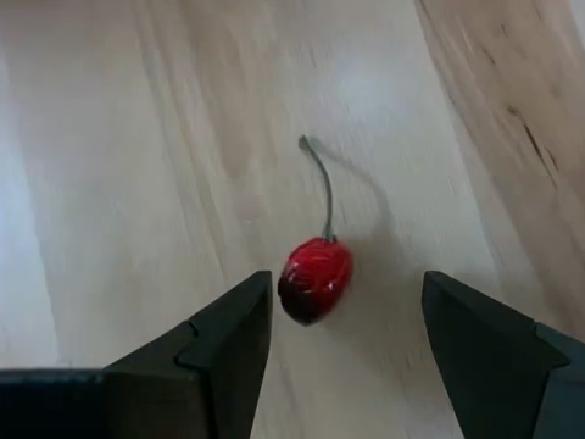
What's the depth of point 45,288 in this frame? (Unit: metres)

about 0.13 m

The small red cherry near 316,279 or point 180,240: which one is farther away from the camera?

point 180,240

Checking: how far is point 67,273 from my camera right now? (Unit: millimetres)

about 130 mm

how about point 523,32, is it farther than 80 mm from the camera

yes

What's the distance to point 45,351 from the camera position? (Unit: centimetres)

about 13 cm

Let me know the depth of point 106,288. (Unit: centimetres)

about 13 cm

